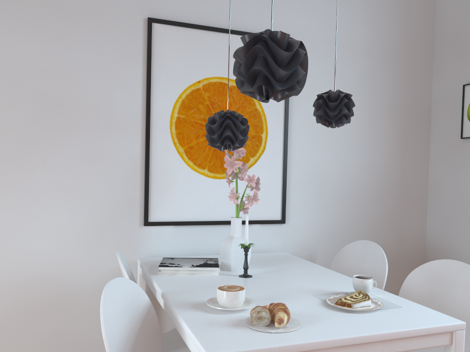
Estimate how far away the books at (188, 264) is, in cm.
201.8
